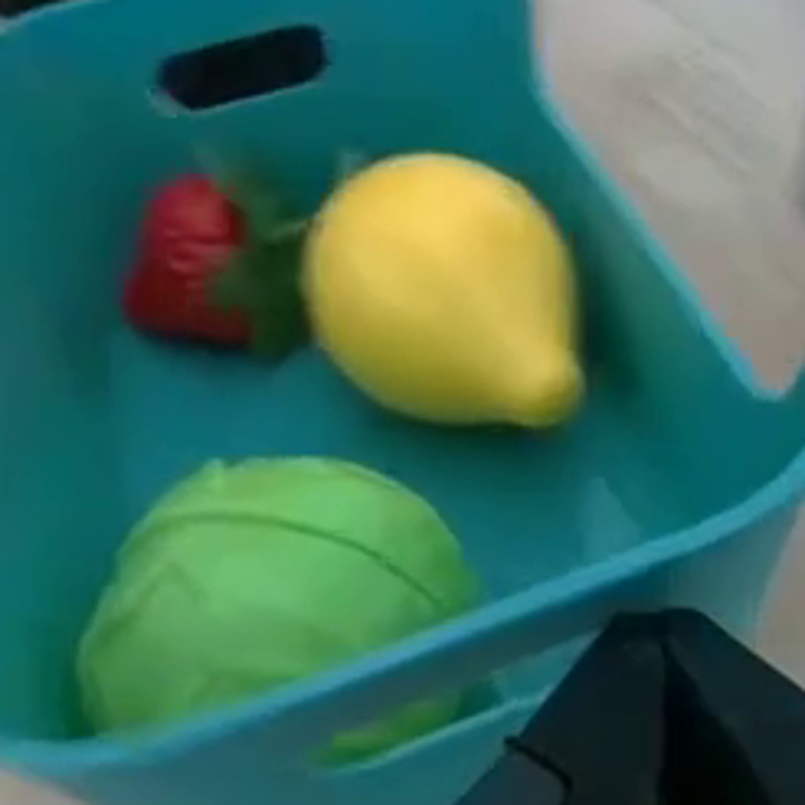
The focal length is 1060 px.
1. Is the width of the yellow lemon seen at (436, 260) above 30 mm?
Yes.
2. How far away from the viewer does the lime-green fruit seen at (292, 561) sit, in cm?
12.7 cm.
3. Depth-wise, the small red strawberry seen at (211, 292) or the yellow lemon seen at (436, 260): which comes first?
The yellow lemon.
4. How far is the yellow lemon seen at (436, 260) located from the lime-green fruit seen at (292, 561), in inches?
2.3 in.
